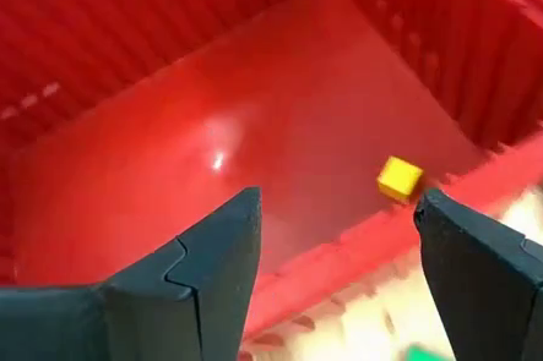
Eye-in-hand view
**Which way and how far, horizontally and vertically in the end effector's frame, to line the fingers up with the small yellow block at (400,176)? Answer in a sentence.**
Aligning the claw with the small yellow block at (400,176) in gripper coordinates takes 2.7 inches to the right and 3.9 inches down.

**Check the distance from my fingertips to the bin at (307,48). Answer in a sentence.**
The distance from the fingertips to the bin at (307,48) is 15.1 inches.

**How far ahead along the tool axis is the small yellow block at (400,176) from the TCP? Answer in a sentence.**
Along the gripper's pointing direction, the small yellow block at (400,176) lies ahead of the fingertips by 8.8 inches.

